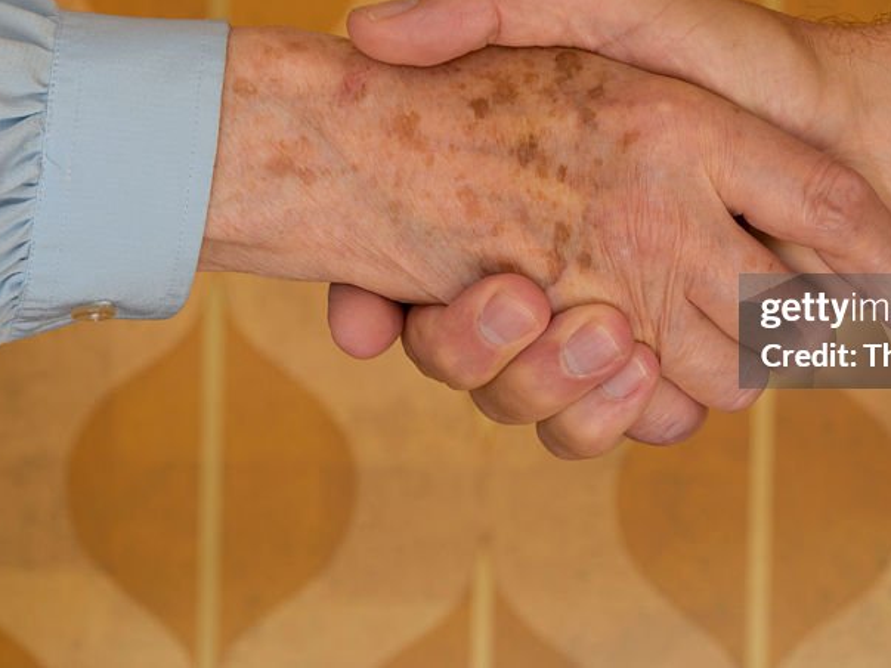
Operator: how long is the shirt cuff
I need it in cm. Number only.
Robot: 7.8
